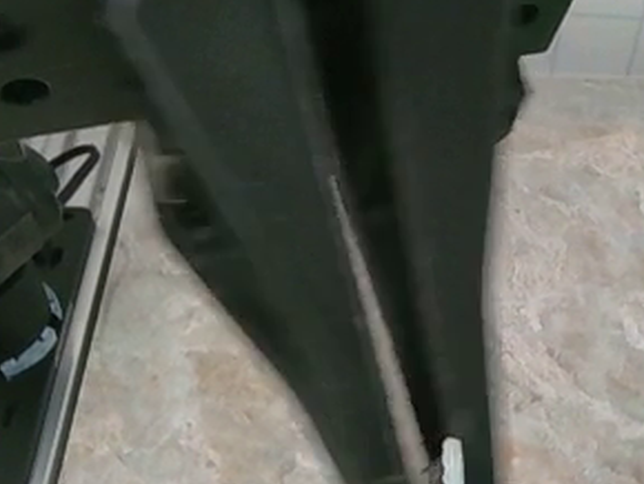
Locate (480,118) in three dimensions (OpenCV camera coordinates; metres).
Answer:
(0.020, -0.016, 0.109)

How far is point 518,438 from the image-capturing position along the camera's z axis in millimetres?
485

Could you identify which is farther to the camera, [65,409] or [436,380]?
[65,409]

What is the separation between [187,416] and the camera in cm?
50.2

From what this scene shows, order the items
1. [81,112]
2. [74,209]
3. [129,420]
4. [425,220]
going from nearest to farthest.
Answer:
[425,220], [81,112], [129,420], [74,209]

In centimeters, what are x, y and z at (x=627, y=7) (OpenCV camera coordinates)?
(26.0, -20.0, 71.1)

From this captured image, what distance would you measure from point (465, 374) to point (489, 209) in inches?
0.82

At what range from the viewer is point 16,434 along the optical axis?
49.0cm

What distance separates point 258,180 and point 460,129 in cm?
2.6

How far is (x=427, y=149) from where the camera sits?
0.352ft

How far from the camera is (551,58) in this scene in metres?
0.756

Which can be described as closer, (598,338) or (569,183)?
(598,338)

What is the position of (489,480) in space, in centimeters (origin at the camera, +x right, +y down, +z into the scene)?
(2.1, 3.0, 10.8)

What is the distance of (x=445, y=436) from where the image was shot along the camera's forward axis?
4.19 inches

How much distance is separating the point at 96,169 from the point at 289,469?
10.75 inches

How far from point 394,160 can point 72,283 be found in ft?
1.587

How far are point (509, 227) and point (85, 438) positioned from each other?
0.297m

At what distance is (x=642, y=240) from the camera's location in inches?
22.81

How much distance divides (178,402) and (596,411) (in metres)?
0.239

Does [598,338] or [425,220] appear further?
[598,338]

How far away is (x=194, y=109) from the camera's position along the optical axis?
0.338 feet

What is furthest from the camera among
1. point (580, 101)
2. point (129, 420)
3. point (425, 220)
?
point (580, 101)

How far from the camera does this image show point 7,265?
0.442 m
